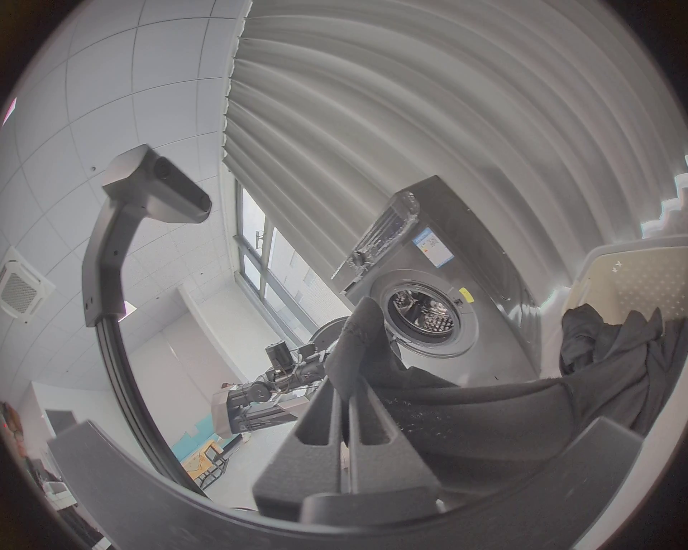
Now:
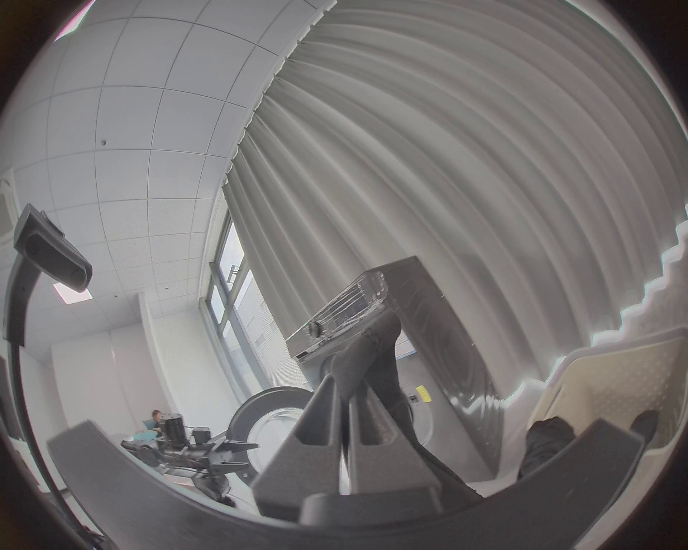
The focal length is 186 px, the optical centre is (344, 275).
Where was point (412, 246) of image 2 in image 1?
[430, 166]
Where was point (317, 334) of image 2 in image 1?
[362, 262]
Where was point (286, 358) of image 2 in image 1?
[330, 300]
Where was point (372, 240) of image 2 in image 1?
[391, 168]
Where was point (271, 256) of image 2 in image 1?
[294, 209]
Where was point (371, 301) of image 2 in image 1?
[406, 218]
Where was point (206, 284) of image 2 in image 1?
[236, 257]
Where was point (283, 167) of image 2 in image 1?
[280, 120]
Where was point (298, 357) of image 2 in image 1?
[346, 290]
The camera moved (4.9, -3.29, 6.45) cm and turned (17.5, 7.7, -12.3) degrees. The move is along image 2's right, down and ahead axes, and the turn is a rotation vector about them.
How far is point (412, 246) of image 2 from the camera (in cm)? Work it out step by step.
In image 1: (430, 166)
Lens distortion: too large to triangulate
Estimated depth ≈ 77.9 cm
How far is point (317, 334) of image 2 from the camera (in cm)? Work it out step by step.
In image 1: (362, 262)
Lens distortion: small
With the camera's turn undone = (362, 262) rotated by (-17.5, -7.7, 12.3) degrees = (333, 321)
Shift in x = 333 - 317 = 16 px
Pixels from centre = 333 - 344 = -11 px
Depth = (focal length · move right - pixels from centre · move ahead) / shift = (186 · 4.9 - (-11) · 6.45) / 16 = (911.4 - (-70.95)) / 16 = 982.35 / 16 = 61.4 cm
